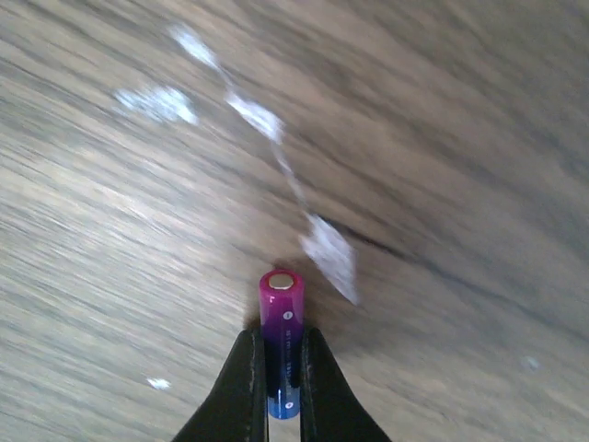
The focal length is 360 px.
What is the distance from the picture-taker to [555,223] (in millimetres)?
73

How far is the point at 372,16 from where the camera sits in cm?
6.0

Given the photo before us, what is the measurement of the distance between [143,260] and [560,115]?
0.09m

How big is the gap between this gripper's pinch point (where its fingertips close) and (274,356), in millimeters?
10

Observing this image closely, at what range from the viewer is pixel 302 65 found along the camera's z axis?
6.5 centimetres

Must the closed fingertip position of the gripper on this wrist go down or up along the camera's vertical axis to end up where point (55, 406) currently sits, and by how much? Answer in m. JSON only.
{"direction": "down", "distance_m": 0.030}

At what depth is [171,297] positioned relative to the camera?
9.4 cm

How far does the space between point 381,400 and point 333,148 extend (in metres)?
0.07

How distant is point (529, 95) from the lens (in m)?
0.06

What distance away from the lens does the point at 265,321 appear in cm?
8.5

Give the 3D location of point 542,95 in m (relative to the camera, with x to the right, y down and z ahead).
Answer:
(0.044, -0.022, 0.063)

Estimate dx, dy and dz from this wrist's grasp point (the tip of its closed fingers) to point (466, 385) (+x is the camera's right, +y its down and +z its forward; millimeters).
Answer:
(45, 10, 1)

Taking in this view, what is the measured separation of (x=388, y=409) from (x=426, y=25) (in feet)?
0.32

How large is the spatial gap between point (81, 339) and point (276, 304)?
6.6 centimetres

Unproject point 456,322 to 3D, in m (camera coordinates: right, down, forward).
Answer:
(0.040, 0.025, 0.087)

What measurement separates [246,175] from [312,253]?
0.077 ft

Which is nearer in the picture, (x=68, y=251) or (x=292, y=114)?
(x=292, y=114)

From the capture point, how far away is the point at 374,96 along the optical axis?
0.217 ft

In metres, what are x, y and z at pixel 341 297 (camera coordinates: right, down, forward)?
(0.012, 0.019, 0.088)

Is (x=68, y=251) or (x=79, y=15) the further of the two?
(x=68, y=251)

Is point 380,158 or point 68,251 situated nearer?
point 380,158

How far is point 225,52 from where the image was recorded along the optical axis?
0.216ft

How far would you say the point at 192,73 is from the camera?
68 millimetres

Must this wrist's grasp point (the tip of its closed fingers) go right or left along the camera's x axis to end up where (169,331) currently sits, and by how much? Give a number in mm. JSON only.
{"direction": "left", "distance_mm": 36}
